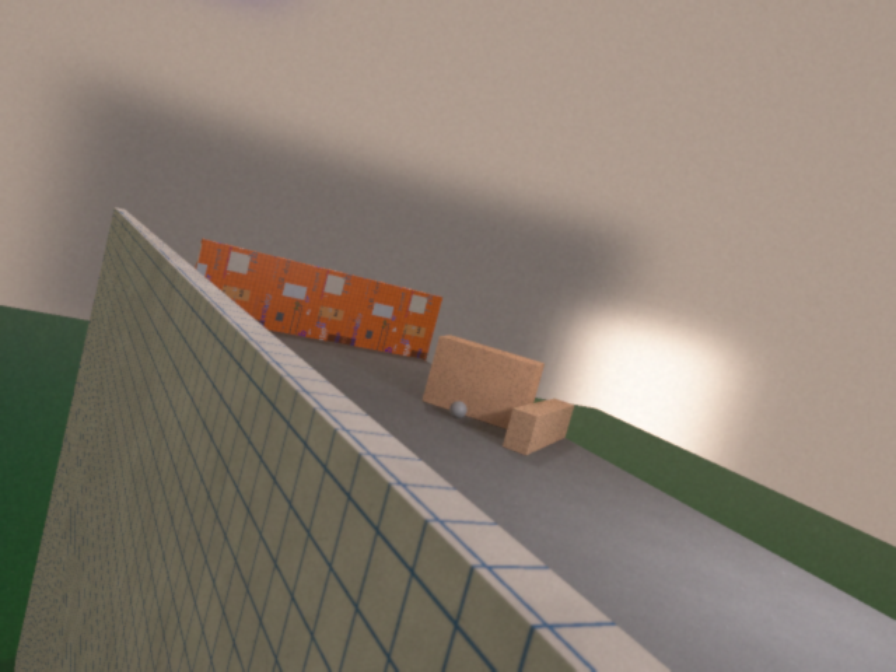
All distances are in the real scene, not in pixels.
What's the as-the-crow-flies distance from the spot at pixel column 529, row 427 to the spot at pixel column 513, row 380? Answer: around 0.16 m
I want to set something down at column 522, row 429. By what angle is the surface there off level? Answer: around 90°
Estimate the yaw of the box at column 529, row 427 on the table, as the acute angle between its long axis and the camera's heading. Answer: around 23°
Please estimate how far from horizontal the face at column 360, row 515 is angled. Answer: around 90°
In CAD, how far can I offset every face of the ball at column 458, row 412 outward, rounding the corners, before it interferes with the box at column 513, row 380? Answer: around 0.03 m
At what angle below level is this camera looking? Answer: around 5°
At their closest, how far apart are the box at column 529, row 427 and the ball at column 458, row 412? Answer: around 0.10 m
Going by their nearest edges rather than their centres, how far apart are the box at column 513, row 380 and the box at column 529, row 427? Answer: around 0.02 m
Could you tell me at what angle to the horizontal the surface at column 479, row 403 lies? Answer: around 90°
